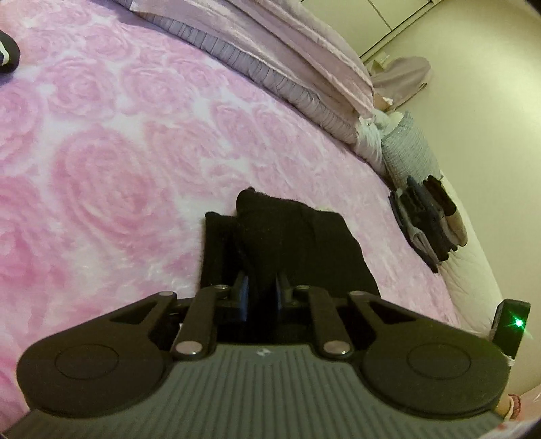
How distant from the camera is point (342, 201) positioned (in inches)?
21.08

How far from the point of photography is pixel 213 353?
0.191 ft

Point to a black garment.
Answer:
[291,243]

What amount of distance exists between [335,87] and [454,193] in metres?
0.99

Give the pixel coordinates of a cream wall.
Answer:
(490, 111)

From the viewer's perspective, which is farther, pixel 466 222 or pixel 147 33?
pixel 466 222

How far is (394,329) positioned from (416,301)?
621mm

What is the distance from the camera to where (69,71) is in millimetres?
201

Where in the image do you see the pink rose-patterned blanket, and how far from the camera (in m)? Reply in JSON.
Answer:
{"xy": [112, 162], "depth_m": 0.193}

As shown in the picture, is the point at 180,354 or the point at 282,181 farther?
the point at 282,181

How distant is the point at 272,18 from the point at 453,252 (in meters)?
1.19

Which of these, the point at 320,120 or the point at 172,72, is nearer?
the point at 172,72

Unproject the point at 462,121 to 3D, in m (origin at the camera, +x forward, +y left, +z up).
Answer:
(1.186, -1.316, 0.618)

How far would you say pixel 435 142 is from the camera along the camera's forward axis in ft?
4.37

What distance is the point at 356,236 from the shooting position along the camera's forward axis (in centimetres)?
48.3

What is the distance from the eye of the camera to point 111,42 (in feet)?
0.94

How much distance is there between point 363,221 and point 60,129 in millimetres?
588

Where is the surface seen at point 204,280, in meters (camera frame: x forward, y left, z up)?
(0.187, 0.046, -0.051)

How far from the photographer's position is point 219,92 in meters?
0.42

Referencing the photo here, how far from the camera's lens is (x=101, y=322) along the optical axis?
62 mm
